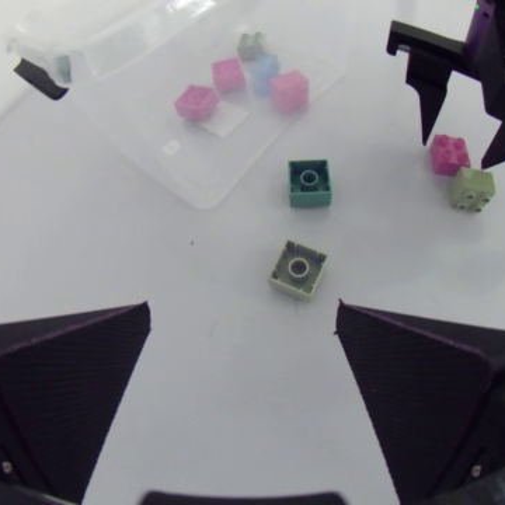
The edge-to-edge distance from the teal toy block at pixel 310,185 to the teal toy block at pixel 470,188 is 10cm.
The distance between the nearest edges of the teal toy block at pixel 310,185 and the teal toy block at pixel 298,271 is 4cm.
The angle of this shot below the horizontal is 67 degrees.
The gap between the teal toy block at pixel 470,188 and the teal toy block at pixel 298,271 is 12cm.
